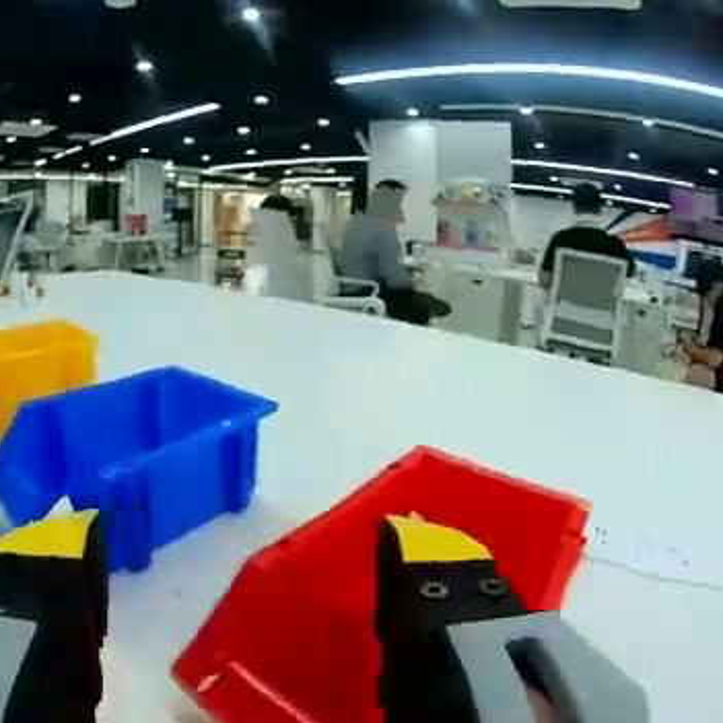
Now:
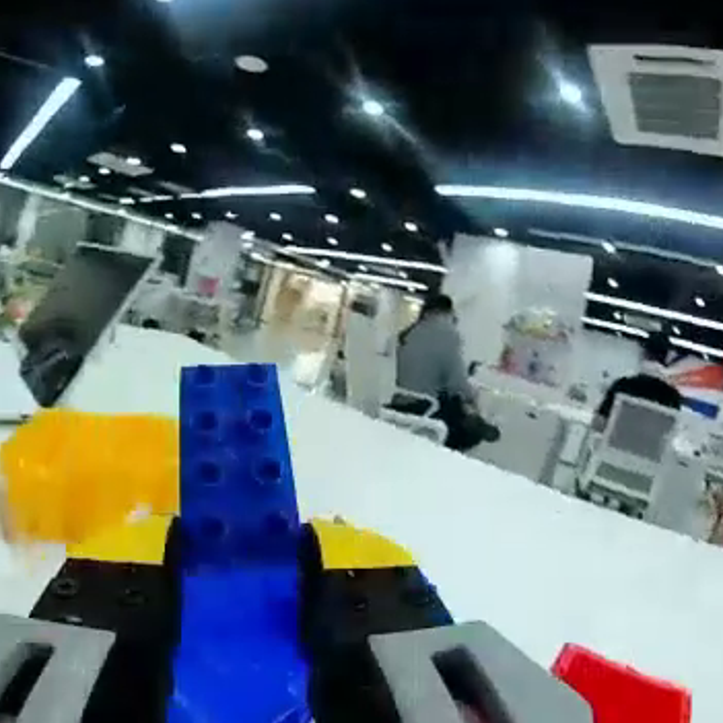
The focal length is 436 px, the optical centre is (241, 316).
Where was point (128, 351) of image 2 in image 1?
[55, 292]
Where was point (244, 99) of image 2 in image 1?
[124, 36]
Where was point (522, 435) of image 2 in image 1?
[472, 304]
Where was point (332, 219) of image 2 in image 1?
[245, 130]
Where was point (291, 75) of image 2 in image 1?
[162, 1]
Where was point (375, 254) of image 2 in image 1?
[297, 156]
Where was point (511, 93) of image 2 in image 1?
out of view
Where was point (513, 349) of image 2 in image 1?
[447, 221]
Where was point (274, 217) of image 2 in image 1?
[188, 141]
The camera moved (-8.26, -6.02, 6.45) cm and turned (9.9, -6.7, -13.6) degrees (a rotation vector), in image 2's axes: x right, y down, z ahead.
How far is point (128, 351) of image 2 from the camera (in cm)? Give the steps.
Match in image 1: (55, 292)
Lens distortion: too large to triangulate
Depth ≈ 113.2 cm
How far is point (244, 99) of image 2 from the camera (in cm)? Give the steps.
Match in image 1: (124, 36)
Lens distortion: too large to triangulate
Depth ≈ 347.2 cm
